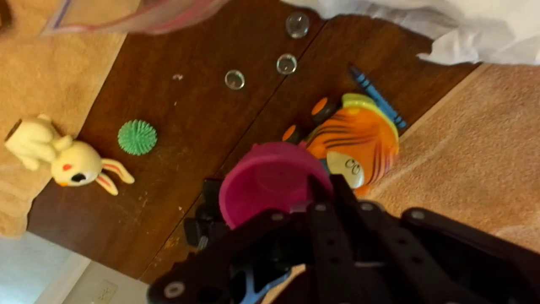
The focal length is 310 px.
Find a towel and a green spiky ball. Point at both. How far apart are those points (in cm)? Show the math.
Towel: at (50, 75), depth ≈ 32.8 cm
Green spiky ball: at (137, 137), depth ≈ 33.9 cm
Gap across the image ≈ 10.9 cm
Depth gap = 33.9 − 32.8 = 1.1 cm
Total distance = √(gap across the image² + depth gap²) = √(10.9² + 1.1²) = 11.0 cm
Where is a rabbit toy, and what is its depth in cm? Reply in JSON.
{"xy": [69, 158], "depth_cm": 35.2}
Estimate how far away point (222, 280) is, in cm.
8.9
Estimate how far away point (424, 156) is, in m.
0.327
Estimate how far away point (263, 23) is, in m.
0.277
